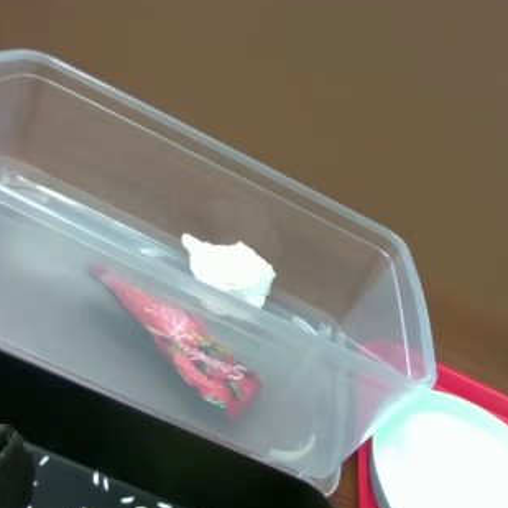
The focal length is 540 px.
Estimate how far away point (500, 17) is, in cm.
52.0
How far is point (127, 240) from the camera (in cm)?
40.9
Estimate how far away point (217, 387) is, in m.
0.283
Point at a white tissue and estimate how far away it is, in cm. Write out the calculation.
Pixel: (229, 268)
Endpoints: (183, 244), (271, 285)
Apparent size = √((271 - 183)² + (285 - 244)²) = 97 px
Actual size ≈ 6.9 cm
Distance = focal length · actual size / apparent size = 540 · 6.9 / 97 = 38.4 cm
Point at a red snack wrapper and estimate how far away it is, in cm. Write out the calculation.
Pixel: (217, 377)
Endpoints: (111, 272), (247, 403)
Apparent size = √((247 - 111)² + (403 - 272)²) = 189 px
Actual size ≈ 9.9 cm
Distance = focal length · actual size / apparent size = 540 · 9.9 / 189 = 28.3 cm
